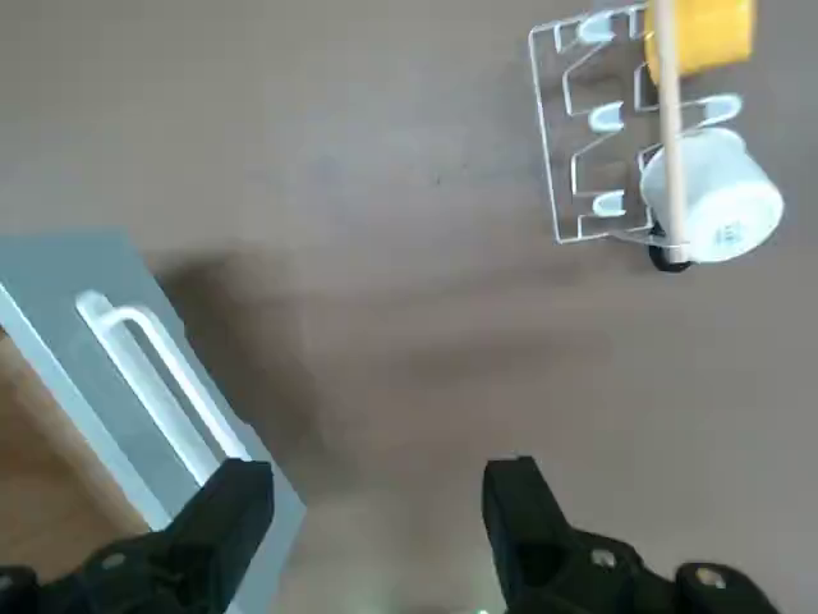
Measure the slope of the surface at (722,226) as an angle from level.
Approximately 31°
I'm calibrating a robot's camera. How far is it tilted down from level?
Approximately 77°
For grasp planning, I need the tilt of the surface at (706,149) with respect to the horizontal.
Approximately 53°
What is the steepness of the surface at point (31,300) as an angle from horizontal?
Approximately 90°
